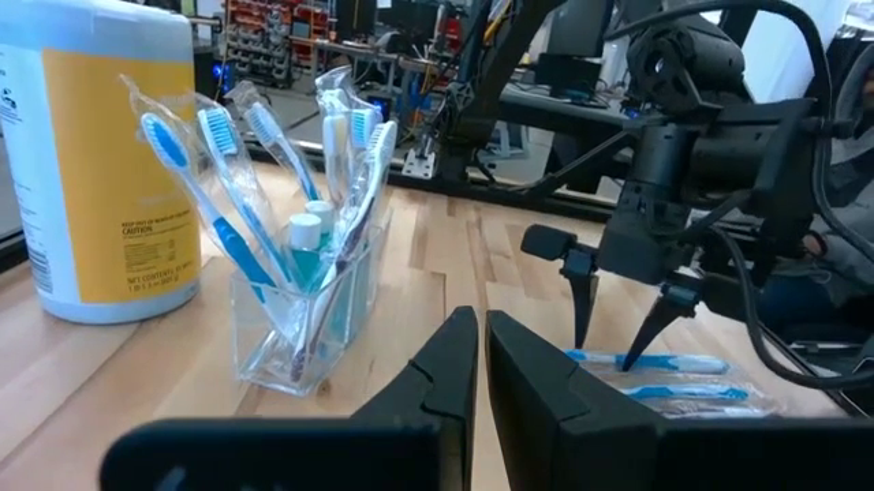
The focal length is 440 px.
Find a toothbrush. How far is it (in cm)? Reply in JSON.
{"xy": [690, 363], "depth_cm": 42.9}
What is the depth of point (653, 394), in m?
0.38
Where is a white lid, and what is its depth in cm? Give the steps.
Location: (305, 231)
Opposite edges: (304, 214), (304, 248)
Apparent size = 248 - 214 = 34 px
Actual size: about 2.6 cm
Distance from the camera = focal length * actual size / apparent size = 440 * 2.6 / 34 = 33.6 cm
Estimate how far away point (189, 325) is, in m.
0.36
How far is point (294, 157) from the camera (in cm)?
35.8
